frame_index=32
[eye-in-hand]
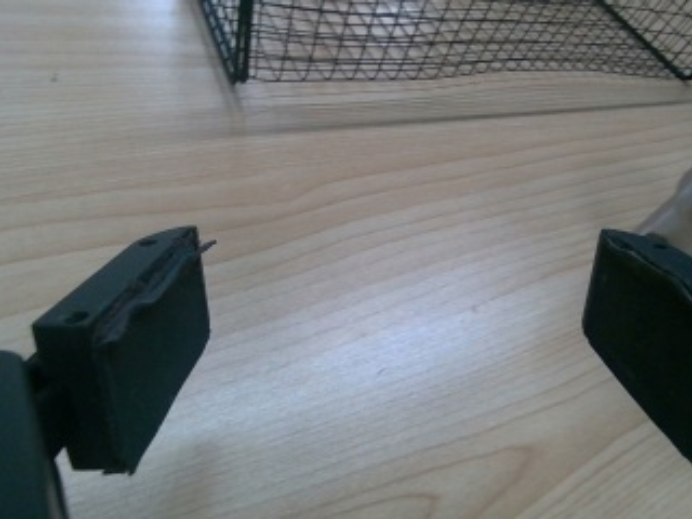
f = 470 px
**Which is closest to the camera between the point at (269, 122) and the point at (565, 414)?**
the point at (565, 414)

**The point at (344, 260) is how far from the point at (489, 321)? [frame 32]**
about 0.063m

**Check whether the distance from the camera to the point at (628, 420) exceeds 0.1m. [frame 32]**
yes

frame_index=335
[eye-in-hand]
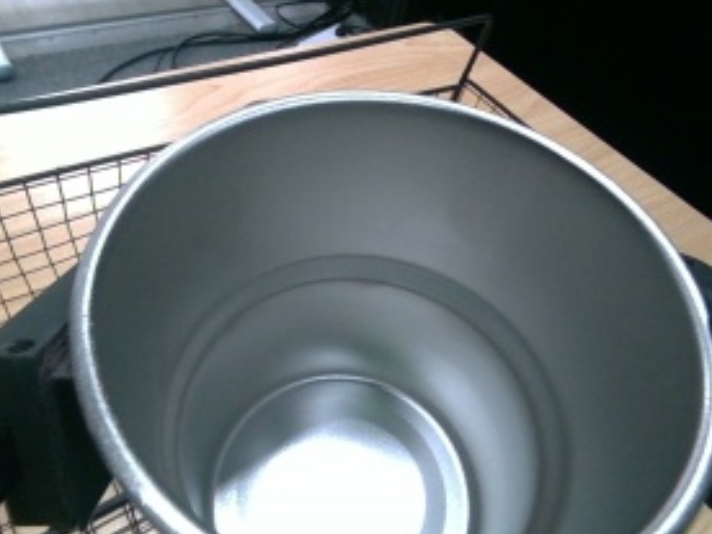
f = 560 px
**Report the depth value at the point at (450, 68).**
about 0.517m

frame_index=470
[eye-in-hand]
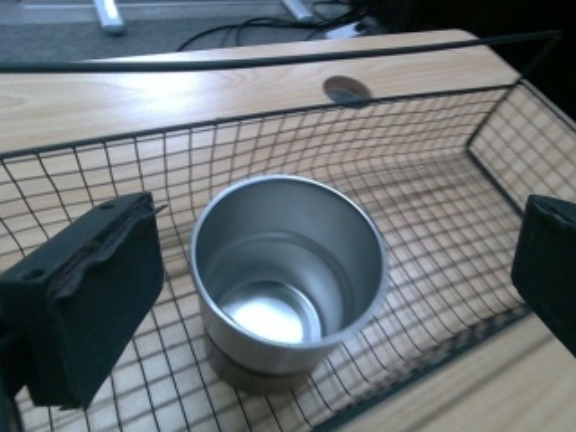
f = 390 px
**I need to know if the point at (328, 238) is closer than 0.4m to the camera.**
yes

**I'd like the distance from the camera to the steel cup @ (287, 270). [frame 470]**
about 0.215m

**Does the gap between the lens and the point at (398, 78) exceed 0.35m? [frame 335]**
yes

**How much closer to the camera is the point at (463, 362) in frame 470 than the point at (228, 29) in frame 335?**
1.485m

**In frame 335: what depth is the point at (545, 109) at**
about 0.502m

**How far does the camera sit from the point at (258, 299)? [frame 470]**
about 0.216m

